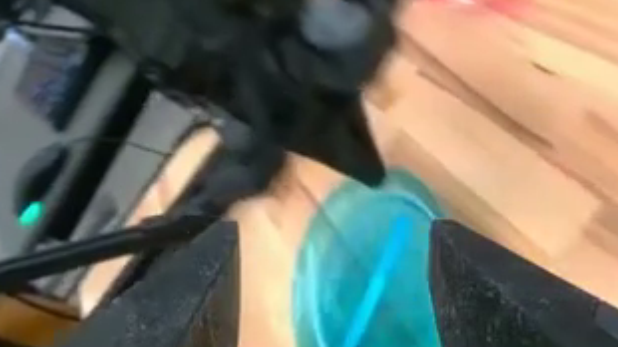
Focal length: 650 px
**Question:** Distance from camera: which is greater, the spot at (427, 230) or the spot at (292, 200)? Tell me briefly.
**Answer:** The spot at (292, 200) sits farther back.

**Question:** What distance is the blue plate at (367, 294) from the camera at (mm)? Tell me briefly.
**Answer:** Its depth is about 452 mm.

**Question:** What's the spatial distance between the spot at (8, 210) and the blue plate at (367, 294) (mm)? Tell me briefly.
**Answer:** approx 686 mm

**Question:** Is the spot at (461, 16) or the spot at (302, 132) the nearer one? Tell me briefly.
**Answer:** It looks like the spot at (302, 132) is nearer.

